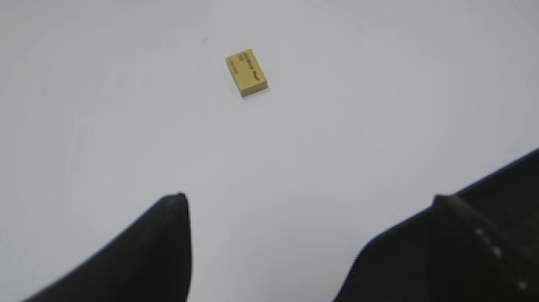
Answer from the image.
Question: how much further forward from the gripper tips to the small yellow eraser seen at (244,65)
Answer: To be level with the small yellow eraser seen at (244,65), the gripper must still advance 26.7cm.

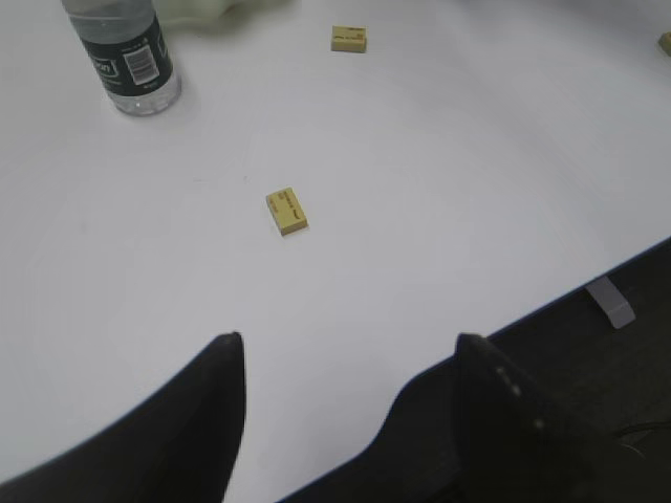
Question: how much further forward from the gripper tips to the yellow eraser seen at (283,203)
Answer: To be level with the yellow eraser seen at (283,203), the gripper must still advance 26.6cm.

